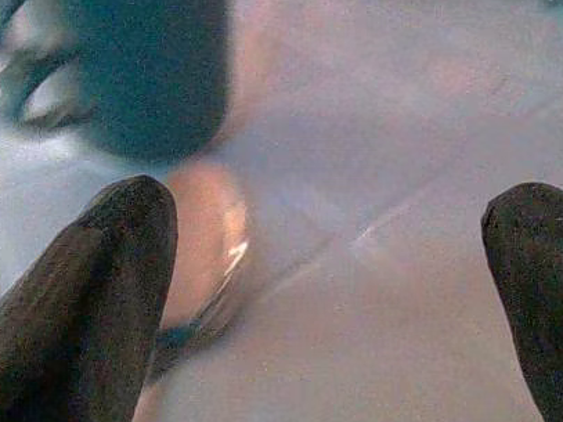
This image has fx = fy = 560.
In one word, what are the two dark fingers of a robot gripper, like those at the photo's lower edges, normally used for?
Grasping

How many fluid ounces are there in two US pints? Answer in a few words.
32 fluid ounces

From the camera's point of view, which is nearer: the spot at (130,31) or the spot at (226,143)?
The spot at (130,31)

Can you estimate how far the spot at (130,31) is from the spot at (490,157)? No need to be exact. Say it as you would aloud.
Sixteen centimetres

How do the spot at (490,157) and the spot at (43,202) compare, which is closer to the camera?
The spot at (43,202)

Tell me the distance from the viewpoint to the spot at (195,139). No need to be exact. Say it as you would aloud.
Twenty-three centimetres

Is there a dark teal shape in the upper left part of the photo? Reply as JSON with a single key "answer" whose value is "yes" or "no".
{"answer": "yes"}

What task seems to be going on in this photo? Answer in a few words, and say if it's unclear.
Unclear, perhaps reaching for an object

